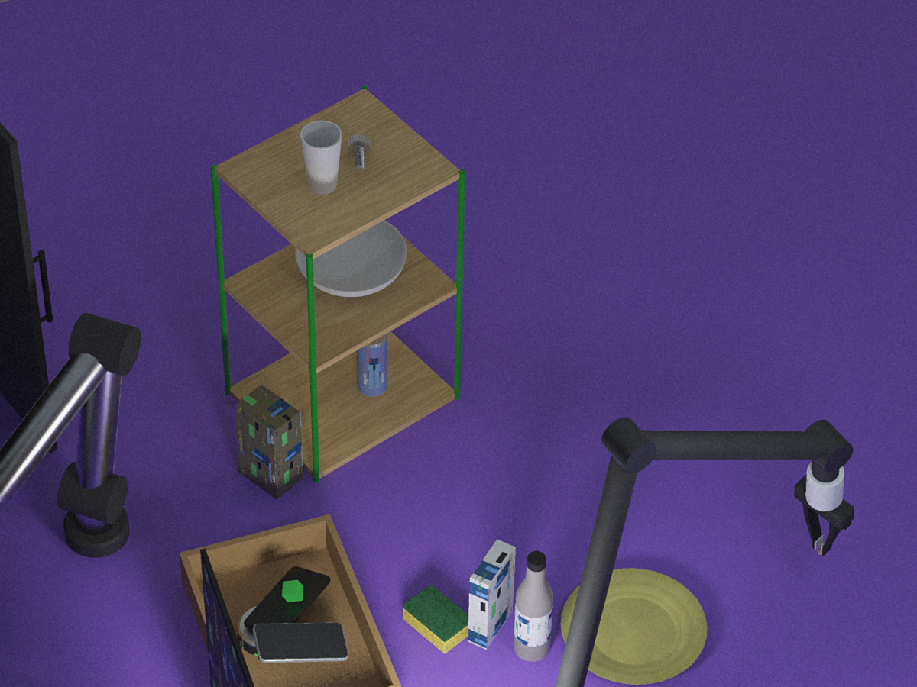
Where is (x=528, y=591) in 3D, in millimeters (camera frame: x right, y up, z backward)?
(111, -395, -4656)

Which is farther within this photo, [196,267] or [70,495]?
[196,267]

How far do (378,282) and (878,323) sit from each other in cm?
96.6

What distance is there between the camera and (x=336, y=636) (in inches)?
186.34

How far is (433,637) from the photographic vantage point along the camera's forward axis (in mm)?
4773

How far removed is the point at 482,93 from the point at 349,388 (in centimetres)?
83.1

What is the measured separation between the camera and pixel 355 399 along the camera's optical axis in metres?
5.139

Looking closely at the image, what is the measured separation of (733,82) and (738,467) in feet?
3.287

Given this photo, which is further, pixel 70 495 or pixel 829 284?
pixel 829 284

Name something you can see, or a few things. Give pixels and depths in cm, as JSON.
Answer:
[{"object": "bolt", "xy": [359, 150], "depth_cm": 475.4}, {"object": "can", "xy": [373, 367], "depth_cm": 508.3}]

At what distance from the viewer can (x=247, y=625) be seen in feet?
15.563

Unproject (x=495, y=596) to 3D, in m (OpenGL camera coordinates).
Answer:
(0.060, -0.409, -4.717)

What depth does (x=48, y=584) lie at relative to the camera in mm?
4863

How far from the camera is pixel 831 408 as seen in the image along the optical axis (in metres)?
5.158

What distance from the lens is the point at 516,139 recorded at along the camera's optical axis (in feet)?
18.448

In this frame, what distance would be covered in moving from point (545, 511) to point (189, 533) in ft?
1.993

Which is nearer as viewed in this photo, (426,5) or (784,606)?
(784,606)

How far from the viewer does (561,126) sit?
565.0 cm
